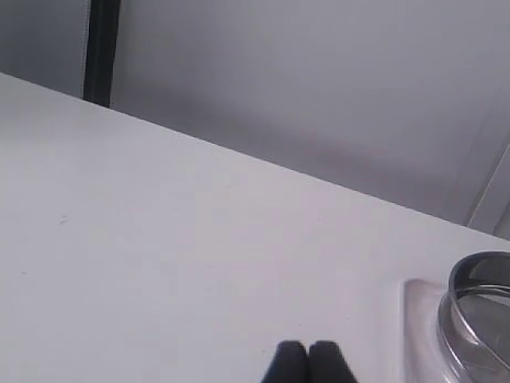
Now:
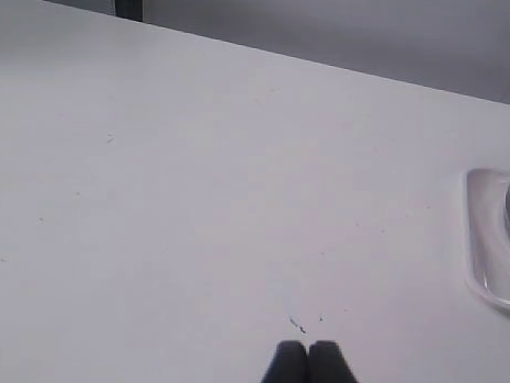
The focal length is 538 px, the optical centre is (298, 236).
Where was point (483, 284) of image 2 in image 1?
out of view
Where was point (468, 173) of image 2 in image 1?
[406, 283]
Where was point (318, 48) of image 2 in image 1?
[276, 148]
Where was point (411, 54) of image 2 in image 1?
[362, 163]
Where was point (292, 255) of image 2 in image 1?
[233, 350]
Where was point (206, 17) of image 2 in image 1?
[173, 108]
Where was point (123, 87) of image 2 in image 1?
[83, 169]
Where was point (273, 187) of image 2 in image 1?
[221, 280]
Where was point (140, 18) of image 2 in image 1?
[108, 101]
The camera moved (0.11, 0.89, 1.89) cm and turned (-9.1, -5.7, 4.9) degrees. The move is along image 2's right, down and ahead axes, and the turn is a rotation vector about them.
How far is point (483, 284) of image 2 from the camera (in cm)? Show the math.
Same point in image 1: out of view, so can't triangulate
Estimated depth ≈ 38.6 cm
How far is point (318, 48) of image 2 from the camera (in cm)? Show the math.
Same point in image 1: (276, 148)
Lens distortion: small
With the camera's turn undone = (276, 148) rotated by (9.1, 5.7, -4.9) degrees = (318, 57)
Disparity in y = 57 - 48 = 9 px, too small to triangulate
Estimated depth ≈ 102.8 cm
